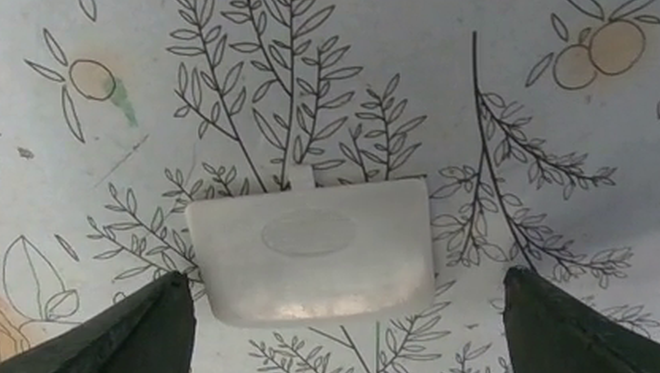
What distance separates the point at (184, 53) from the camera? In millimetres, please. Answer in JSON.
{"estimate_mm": 123}
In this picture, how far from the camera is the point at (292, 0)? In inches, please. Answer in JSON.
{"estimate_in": 4.6}
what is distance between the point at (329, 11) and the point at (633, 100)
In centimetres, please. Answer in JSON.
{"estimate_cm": 5.8}
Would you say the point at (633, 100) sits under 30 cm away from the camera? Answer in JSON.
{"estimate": true}
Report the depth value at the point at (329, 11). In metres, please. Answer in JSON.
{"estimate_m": 0.118}
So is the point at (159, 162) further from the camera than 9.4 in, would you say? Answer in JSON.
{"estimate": false}
